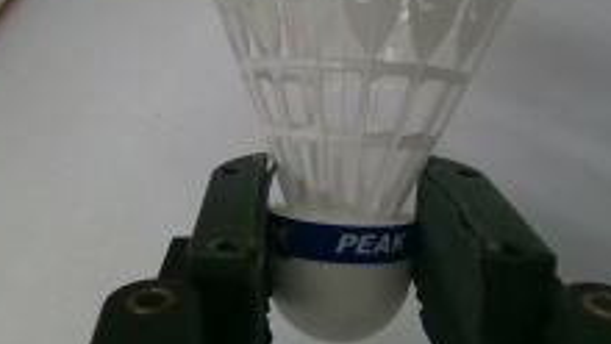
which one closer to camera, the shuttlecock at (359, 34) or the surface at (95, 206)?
The shuttlecock at (359, 34).
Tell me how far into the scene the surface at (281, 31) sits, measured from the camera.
Estimated at 7.2 centimeters.
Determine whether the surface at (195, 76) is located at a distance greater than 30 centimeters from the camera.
no
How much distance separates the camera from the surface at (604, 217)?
Looks like 15.9 centimeters.
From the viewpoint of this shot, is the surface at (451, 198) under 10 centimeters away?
yes
